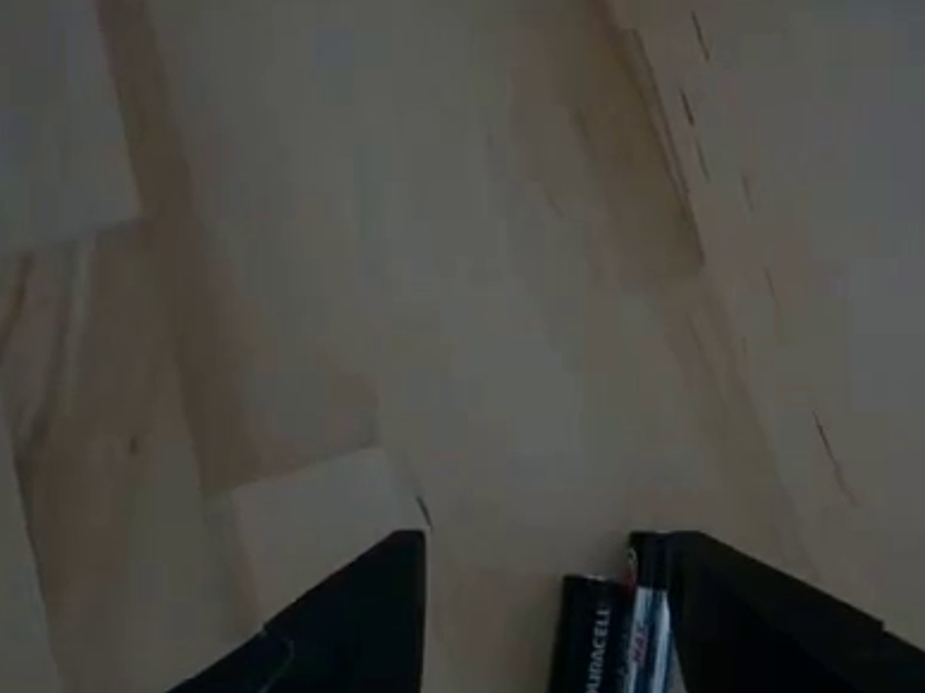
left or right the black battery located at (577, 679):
right
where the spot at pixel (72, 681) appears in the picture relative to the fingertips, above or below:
below
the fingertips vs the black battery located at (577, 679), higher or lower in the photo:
higher
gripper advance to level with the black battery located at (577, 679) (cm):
4.5
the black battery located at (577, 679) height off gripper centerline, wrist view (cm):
down: 5.7
